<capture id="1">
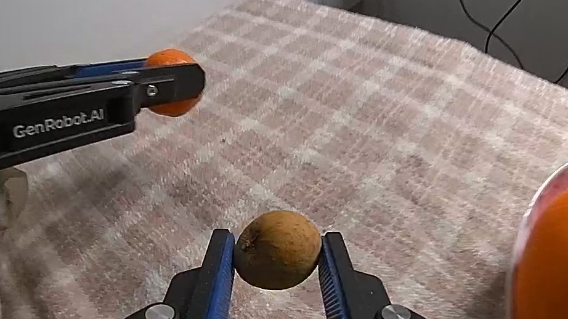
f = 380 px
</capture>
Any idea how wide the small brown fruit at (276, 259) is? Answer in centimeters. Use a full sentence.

The small brown fruit at (276, 259) is roughly 2.5 centimetres across.

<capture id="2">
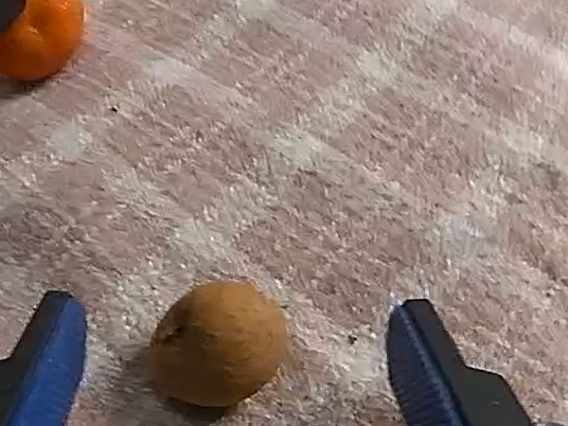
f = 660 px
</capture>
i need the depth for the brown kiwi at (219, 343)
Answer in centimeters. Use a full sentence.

Seen from the camera, the brown kiwi at (219, 343) lies at a depth of 12.1 centimetres.

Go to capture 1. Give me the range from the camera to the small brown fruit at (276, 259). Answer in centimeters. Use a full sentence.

The distance between the lens and the small brown fruit at (276, 259) is 10.7 centimetres.

